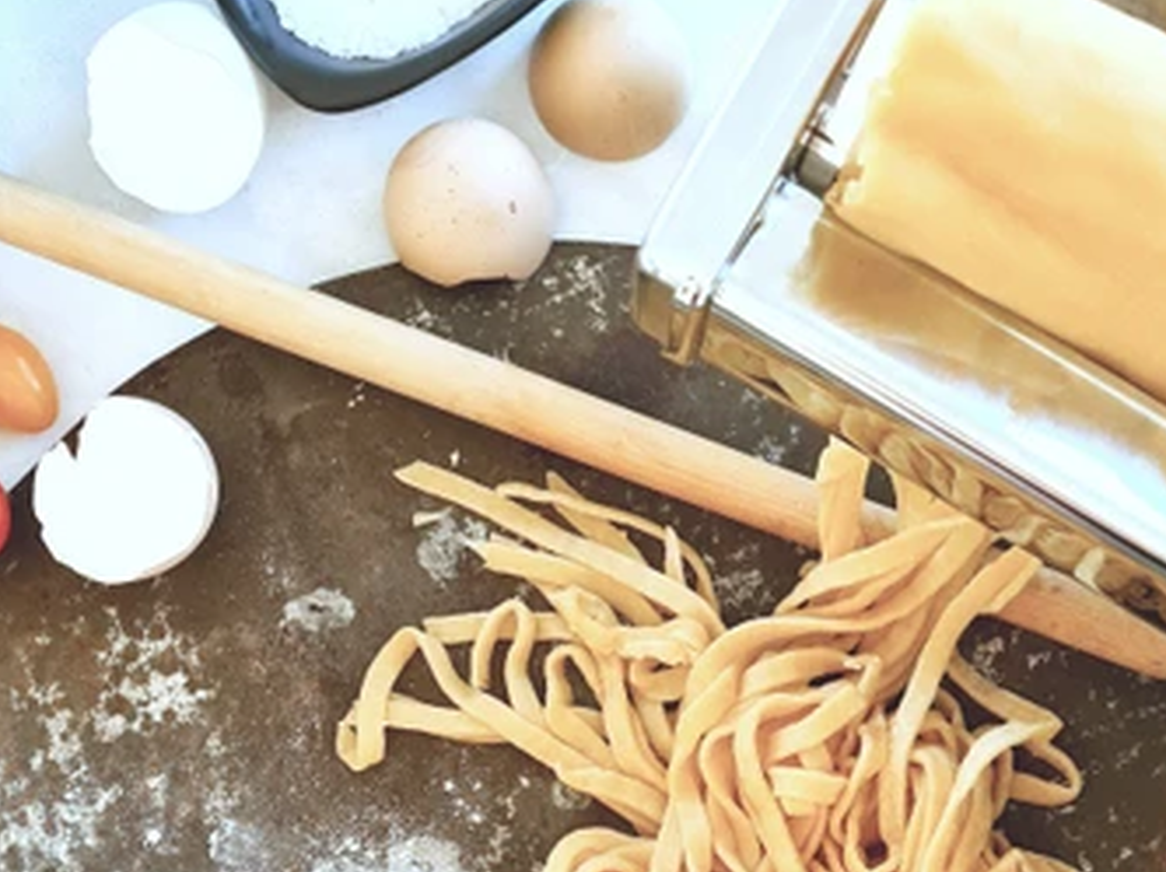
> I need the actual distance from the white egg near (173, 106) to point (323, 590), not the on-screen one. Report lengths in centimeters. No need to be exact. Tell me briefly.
I'd say 13 cm.
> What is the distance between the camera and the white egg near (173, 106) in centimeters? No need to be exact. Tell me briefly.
Approximately 78 cm.
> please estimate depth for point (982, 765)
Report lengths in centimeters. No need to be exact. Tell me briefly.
Depth: 76 cm.
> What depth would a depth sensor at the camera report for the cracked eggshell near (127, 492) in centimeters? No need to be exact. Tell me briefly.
It's 78 cm away.
